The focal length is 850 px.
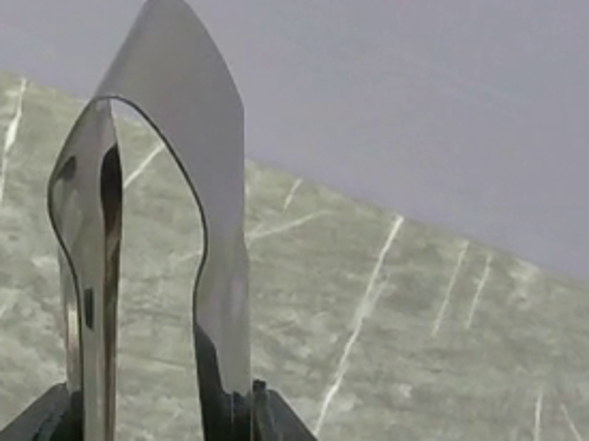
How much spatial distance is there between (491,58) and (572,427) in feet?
0.676

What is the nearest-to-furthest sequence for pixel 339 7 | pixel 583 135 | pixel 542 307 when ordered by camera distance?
pixel 339 7
pixel 583 135
pixel 542 307

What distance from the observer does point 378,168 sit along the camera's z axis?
0.523 m

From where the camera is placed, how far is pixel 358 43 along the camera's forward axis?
0.472 meters

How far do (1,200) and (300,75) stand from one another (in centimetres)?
18.0

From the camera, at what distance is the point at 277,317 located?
17.32 inches

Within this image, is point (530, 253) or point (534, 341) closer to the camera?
point (534, 341)

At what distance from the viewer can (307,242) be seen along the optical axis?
1.597 ft

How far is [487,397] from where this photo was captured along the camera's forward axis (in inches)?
18.28

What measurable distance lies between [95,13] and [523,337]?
1.009 ft

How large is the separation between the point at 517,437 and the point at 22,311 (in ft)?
0.871

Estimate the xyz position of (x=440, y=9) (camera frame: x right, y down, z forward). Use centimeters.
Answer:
(7.3, -10.7, 45.7)

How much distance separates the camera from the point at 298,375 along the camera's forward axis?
421mm

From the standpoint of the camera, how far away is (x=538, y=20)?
45.8 centimetres

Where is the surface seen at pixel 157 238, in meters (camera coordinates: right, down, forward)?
(-0.073, 0.010, 0.442)

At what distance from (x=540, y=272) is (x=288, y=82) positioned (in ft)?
0.682

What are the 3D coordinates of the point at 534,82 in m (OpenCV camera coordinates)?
(0.128, -0.073, 0.483)

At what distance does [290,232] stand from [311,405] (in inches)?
4.49

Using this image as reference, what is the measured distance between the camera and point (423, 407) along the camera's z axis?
17.34 inches

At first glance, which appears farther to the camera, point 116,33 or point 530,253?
point 530,253

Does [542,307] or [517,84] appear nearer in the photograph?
[517,84]

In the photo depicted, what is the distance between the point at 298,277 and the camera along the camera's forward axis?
46.7 cm

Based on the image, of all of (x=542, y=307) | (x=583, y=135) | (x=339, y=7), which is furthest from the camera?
(x=542, y=307)
